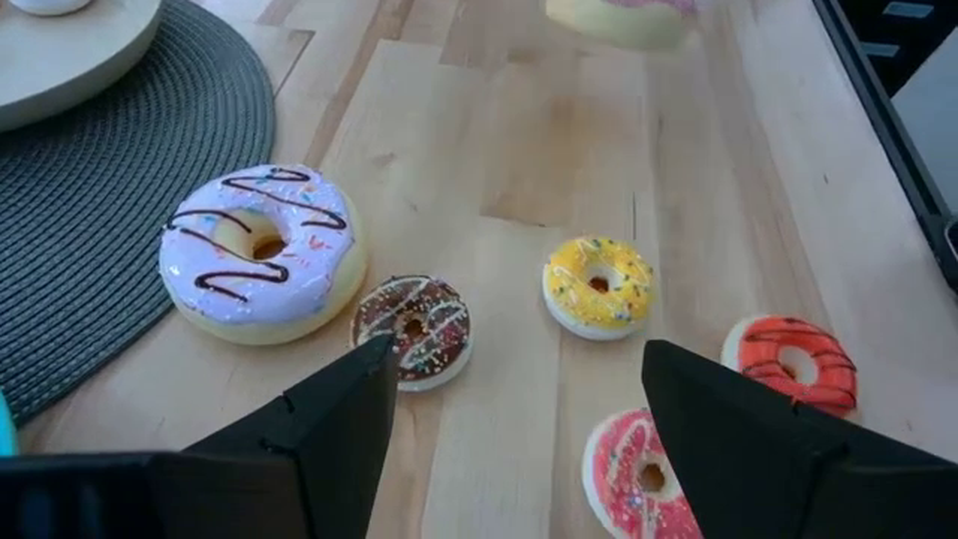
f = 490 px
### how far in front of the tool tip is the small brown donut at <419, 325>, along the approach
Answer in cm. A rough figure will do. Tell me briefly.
Approximately 7 cm.

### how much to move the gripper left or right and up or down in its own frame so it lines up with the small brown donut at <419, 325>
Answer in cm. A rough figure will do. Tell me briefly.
Move the gripper 3 cm left and 3 cm down.

